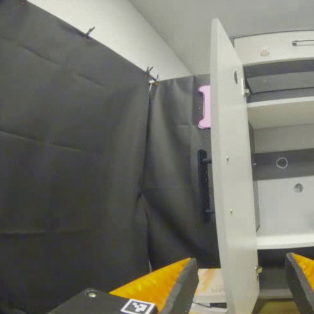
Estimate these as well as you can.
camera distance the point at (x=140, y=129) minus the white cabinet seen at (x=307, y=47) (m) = 0.9
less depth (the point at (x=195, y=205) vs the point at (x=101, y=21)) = point at (x=195, y=205)
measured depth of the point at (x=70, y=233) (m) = 0.8
